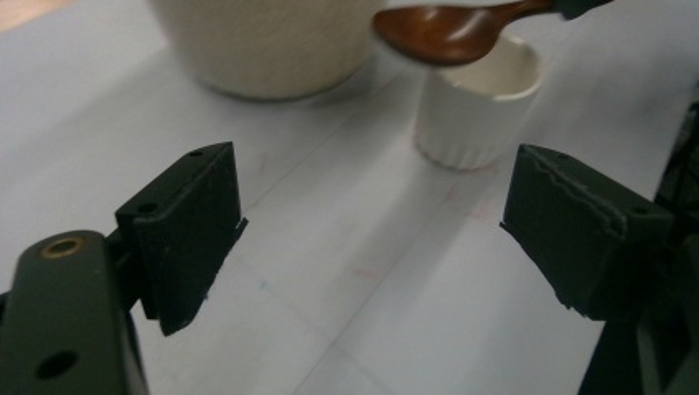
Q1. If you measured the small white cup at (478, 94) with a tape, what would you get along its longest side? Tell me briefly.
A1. Around 3.4 inches long.

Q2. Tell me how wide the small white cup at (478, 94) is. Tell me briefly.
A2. That'd be about 2.3 inches.

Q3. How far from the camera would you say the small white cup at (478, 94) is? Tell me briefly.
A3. Somewhere near 7.3 inches.

